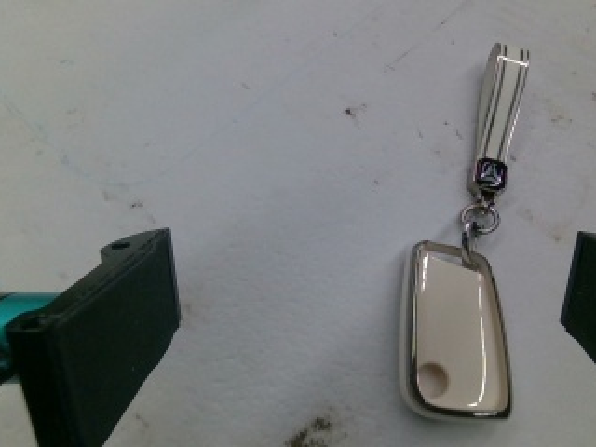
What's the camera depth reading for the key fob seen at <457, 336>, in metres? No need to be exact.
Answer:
That's 0.15 meters.
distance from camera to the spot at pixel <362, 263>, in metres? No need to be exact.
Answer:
It's 0.18 meters away.
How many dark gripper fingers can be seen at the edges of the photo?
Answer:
Two gripper fingers
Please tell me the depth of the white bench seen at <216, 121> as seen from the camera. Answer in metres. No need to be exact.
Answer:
Somewhere near 0.21 meters.
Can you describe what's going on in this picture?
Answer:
A key fob in a shiny-edged case, with a short strap attached by a metal ring, lies on a pale, scuffed surface. Dark gripper fingers show at the left and right edges, with the key fob between them.
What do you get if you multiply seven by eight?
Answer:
Seven times eight is fifty-six.
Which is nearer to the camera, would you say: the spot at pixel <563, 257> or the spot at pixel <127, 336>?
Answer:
Looks like the spot at pixel <127, 336>.
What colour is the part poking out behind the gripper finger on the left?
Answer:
It is teal.
